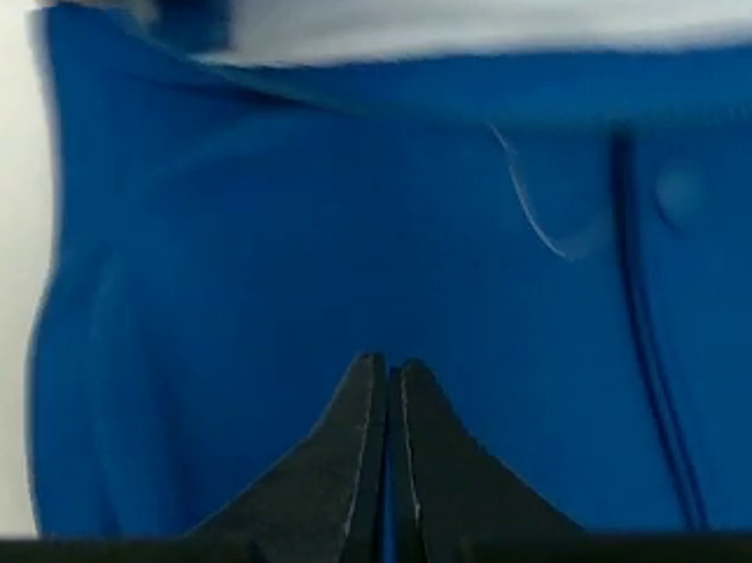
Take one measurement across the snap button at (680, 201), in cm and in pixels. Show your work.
Actual size: about 1.3 cm
Edge pixels: (680, 167), (680, 227)
Size in pixels = 227 - 167 = 60 px
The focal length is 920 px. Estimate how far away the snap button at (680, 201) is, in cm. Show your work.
Depth = focal length * actual size / size in pixels = 920 * 1.3 / 60 = 19.9 cm
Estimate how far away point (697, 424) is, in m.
0.202
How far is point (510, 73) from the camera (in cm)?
19.2
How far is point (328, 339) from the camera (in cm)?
19.4
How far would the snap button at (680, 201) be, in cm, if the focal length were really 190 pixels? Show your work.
Depth = focal length * actual size / size in pixels = 190 * 1.3 / 60 = 4.1 cm
